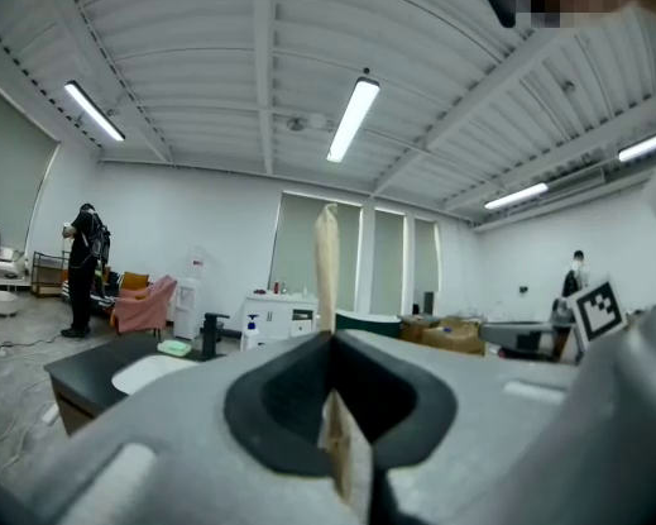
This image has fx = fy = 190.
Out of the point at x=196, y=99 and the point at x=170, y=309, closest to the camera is the point at x=196, y=99.
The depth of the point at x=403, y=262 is 3.71 meters.
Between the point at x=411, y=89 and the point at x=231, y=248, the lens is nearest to the point at x=411, y=89.
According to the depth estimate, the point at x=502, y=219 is 3.33 meters from the camera.
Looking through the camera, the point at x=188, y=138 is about 2.13 meters away.
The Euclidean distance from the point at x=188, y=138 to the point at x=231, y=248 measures 1.87 meters.
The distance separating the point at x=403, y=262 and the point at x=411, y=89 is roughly 3.01 meters.
